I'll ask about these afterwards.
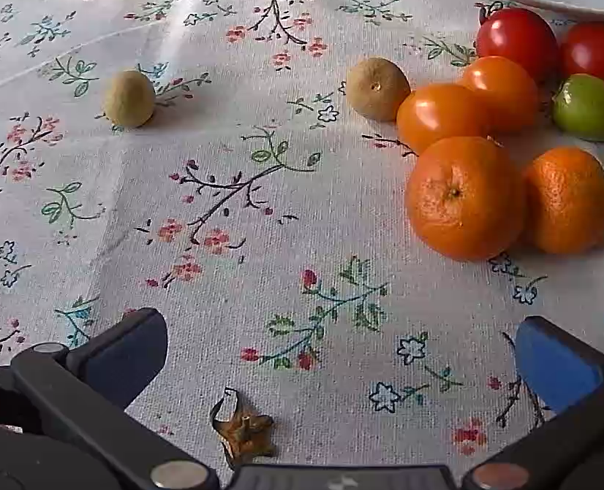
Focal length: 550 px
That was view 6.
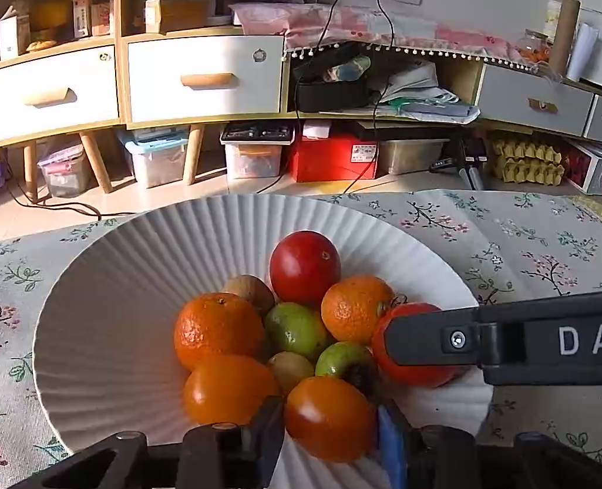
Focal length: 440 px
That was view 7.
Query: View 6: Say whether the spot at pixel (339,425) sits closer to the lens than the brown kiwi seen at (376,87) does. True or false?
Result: True
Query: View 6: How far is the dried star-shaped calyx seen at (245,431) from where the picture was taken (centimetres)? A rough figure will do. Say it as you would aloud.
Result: Sixteen centimetres
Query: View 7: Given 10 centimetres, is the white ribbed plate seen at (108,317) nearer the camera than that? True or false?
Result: False
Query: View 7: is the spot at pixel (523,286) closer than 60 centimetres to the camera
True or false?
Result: True
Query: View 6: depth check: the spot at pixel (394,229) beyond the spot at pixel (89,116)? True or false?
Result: False
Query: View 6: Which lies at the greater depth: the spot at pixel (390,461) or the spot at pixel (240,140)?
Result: The spot at pixel (240,140)
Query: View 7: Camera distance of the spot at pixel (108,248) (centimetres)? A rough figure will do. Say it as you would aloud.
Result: Twenty-two centimetres
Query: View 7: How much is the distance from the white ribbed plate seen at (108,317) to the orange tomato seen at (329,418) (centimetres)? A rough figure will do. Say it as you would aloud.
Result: Twelve centimetres
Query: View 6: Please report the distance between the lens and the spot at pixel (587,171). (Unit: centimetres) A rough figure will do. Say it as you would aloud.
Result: Sixteen centimetres
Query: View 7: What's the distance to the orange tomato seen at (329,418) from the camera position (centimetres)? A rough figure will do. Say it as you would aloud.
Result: Thirteen centimetres
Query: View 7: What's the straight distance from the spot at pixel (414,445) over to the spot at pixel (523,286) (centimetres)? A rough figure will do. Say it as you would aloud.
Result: Twenty-two centimetres
